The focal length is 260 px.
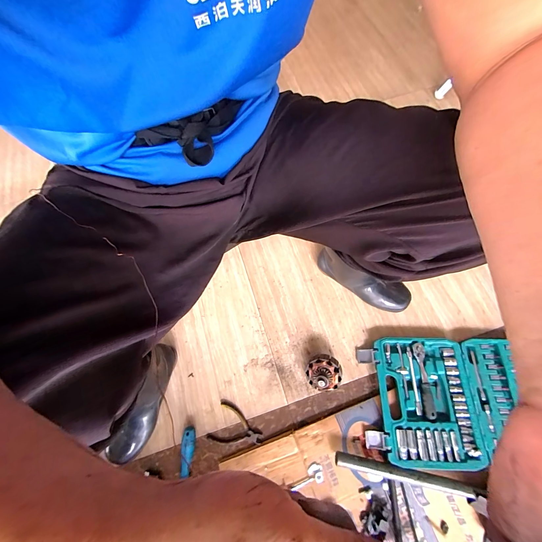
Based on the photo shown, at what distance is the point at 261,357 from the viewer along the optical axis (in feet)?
2.063

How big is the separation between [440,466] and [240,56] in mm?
736

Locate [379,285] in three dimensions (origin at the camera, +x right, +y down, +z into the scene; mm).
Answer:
(266, 36, 634)

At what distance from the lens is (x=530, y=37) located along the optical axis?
6.06 inches

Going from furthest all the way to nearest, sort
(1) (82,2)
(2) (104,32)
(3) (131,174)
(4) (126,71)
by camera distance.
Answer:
(3) (131,174) → (4) (126,71) → (2) (104,32) → (1) (82,2)

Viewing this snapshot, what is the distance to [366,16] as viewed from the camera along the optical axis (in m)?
1.057

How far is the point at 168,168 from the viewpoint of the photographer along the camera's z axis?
30.4 cm

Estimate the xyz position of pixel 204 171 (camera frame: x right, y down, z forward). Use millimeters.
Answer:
(-83, -124, 321)

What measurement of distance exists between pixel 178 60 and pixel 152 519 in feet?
0.923

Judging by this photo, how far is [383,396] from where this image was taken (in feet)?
1.855

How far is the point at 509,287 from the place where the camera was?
5.21 inches

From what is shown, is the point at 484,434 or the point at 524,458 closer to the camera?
the point at 524,458

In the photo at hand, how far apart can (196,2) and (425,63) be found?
1154 mm

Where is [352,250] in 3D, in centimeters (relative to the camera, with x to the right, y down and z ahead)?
(11.3, -2.9, 35.8)

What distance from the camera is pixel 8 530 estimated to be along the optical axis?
0.298 ft

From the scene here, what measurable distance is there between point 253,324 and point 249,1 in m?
0.581

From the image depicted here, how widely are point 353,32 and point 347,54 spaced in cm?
12.3

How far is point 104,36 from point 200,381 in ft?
2.009

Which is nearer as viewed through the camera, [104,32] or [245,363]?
[104,32]

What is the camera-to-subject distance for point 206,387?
2.003ft

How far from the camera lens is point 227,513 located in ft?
0.316

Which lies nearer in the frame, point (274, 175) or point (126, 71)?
point (126, 71)

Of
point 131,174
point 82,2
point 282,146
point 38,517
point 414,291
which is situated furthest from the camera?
point 414,291
